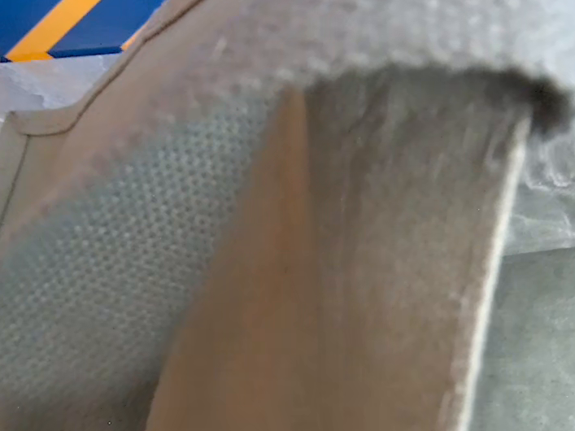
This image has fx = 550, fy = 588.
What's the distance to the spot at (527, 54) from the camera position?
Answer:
Around 5.4 cm
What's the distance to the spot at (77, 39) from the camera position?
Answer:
Around 48.3 cm
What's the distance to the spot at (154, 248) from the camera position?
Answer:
Around 8.3 cm
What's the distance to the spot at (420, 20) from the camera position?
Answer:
Around 5.6 cm
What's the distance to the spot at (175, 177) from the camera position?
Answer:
Around 7.6 cm
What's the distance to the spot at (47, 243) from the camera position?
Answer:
Around 8.2 cm
